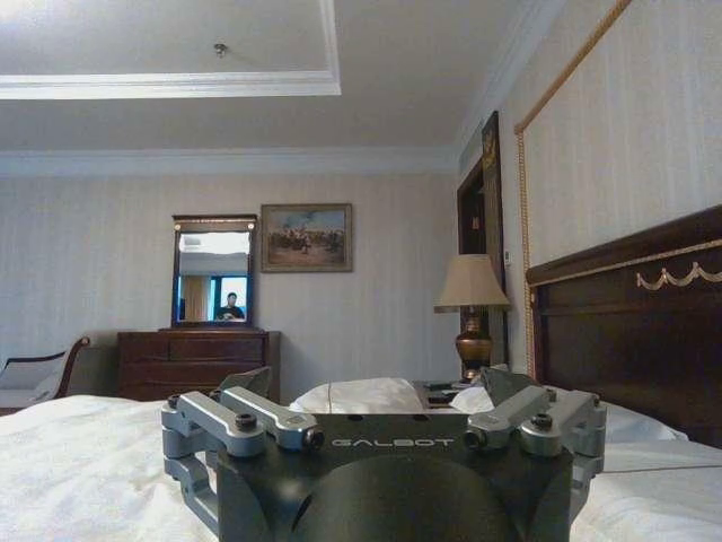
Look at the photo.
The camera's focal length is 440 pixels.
closer to camera: the point at (544,269) or the point at (695,369)? Answer: point at (695,369)
Depth reading at the point at (174,41)? In m, please. Answer: 2.59
Is the point at (588,238) more remote from the camera than the point at (68,320)? Answer: No.
Is it more than 1.7 m from the camera to the point at (652,117)? Answer: No.
Let me know whether the point at (555,153) is farther from the camera than 0.9 m. Answer: Yes.
